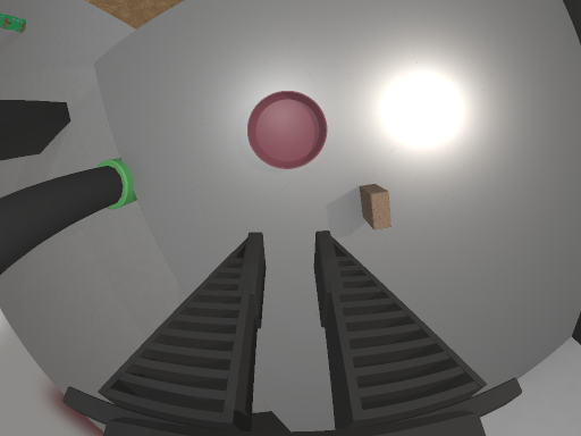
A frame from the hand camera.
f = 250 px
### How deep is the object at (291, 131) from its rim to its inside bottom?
about 0.7 inches

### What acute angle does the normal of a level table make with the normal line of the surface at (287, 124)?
about 0 deg

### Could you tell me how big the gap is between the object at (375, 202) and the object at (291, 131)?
about 3.2 inches

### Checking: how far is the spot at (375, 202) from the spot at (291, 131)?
about 6.2 inches

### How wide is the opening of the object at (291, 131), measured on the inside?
about 4.3 inches

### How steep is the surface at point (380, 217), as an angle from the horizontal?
about 0 deg

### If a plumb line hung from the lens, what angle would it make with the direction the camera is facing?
about 16 deg

